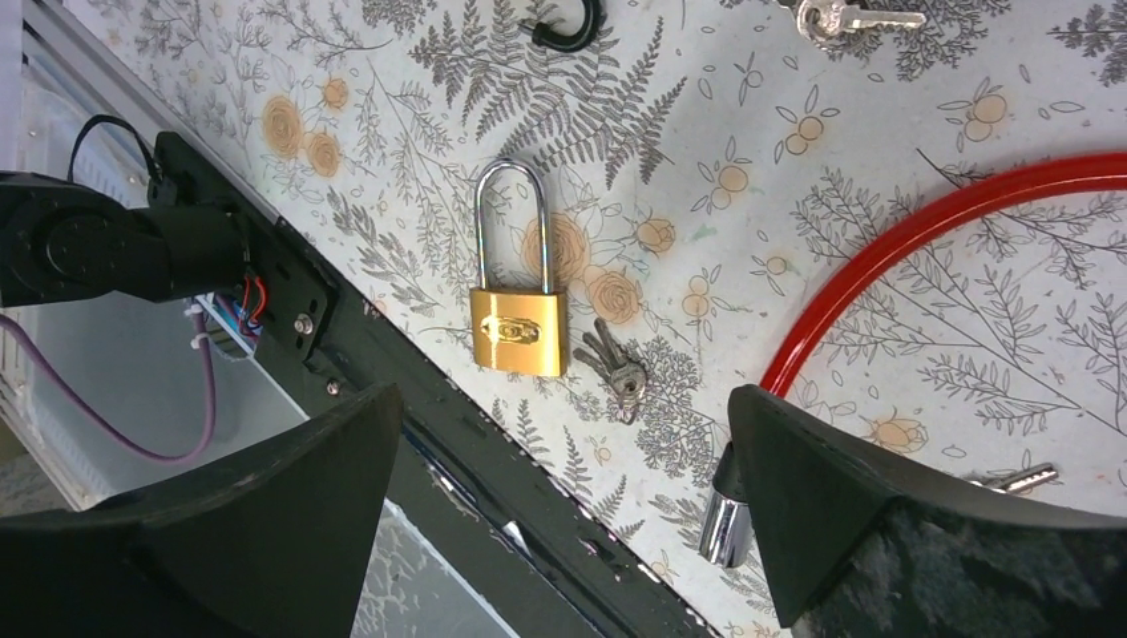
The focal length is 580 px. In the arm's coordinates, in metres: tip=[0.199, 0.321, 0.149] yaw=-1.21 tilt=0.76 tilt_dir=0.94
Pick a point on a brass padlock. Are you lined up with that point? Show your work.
Brass padlock: pixel (518, 318)
Where the gripper would land if lowered vertically: (710, 294)
Error right in the picture ≈ -0.098 m
Error up in the picture ≈ -0.020 m
Picture right, in the arm's axes = (cos(yaw), sin(yaw)) = (cos(-1.21), sin(-1.21)) = (0.353, -0.936)
Picture up, in the arm's axes = (-sin(yaw), cos(yaw)) = (0.936, 0.353)
Move = error right × picture right + error up × picture up = -0.098 × (0.353, -0.936) + (-0.020) × (0.936, 0.353) = (-0.053, 0.085) m
New position = tip + move = (0.199, 0.321) + (-0.053, 0.085) = (0.146, 0.406) m
Distance to move = √((-0.053)² + 0.085²) = 0.100 m
Lined up (within 0.02 m)? 0.100 ≥ 0.02, so no
